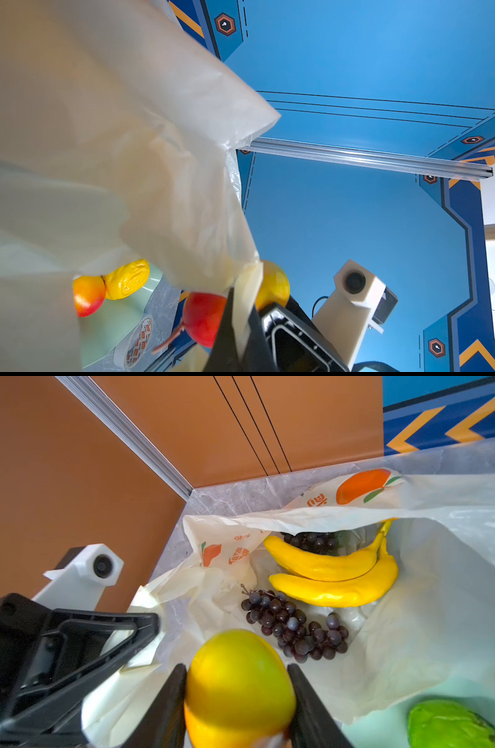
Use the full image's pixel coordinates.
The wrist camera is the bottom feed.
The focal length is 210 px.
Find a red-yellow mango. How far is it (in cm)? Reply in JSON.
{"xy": [238, 691], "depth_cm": 6.8}
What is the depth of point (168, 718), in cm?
6.3
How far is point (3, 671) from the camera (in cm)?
12.0
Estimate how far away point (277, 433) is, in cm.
47.3
